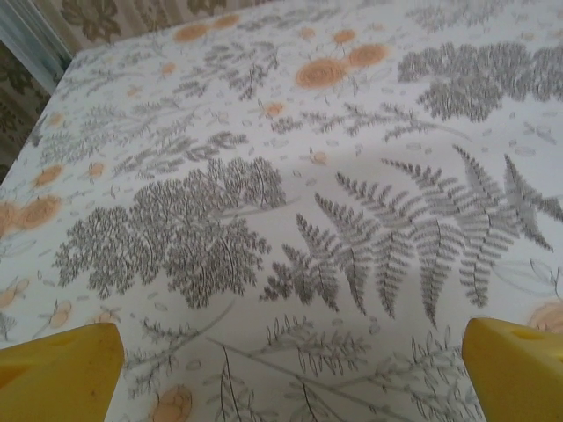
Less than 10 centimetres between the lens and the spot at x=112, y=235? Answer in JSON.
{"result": false}

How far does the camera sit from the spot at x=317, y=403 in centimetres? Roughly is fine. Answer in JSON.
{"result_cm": 14}

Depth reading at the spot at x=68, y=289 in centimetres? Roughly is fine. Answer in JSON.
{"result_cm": 21}

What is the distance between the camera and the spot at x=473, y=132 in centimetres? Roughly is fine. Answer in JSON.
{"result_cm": 21}

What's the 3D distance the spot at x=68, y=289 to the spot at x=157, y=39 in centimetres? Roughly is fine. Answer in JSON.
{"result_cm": 30}

